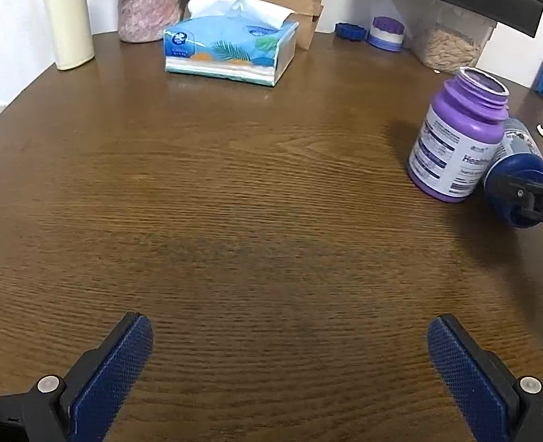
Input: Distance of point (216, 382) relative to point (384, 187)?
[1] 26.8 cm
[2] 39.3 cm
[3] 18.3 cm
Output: [3] 18.3 cm
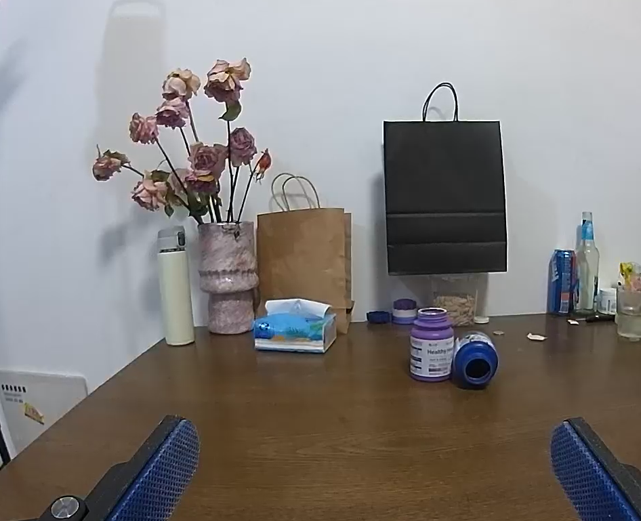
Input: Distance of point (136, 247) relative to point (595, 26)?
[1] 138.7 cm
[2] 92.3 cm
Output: [1] 138.7 cm
